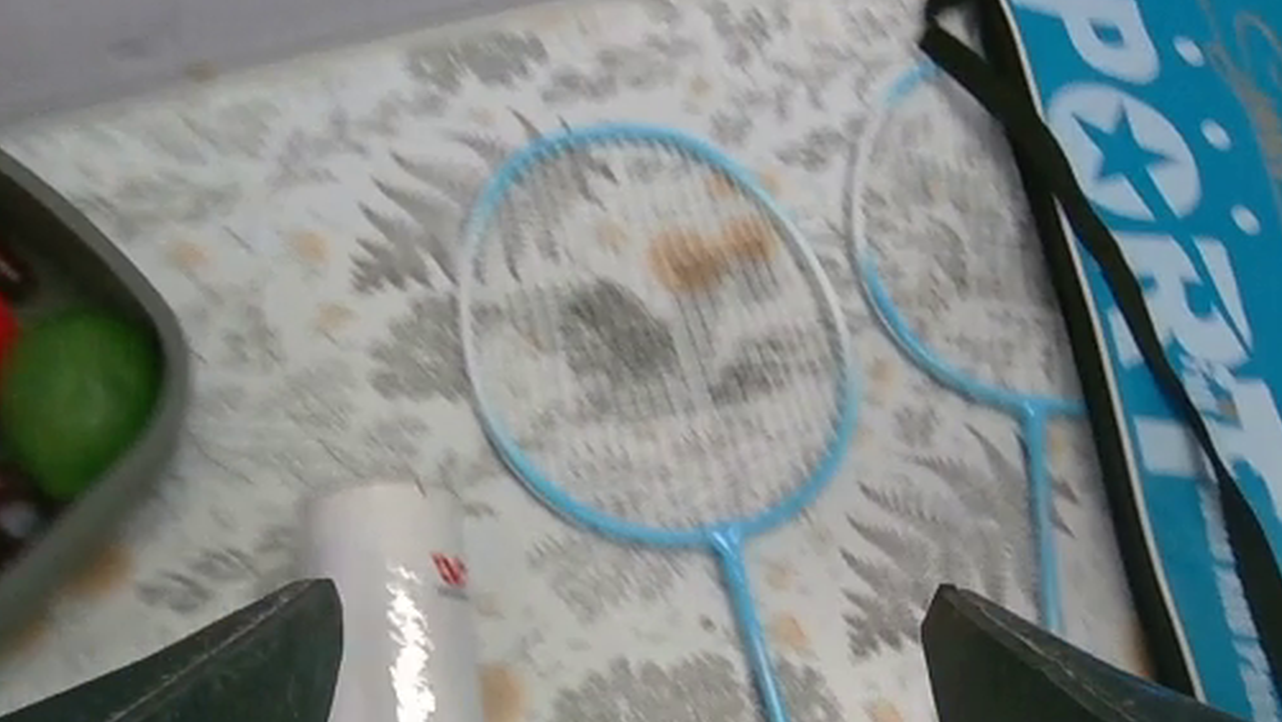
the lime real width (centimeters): 6.9
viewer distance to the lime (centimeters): 39.6
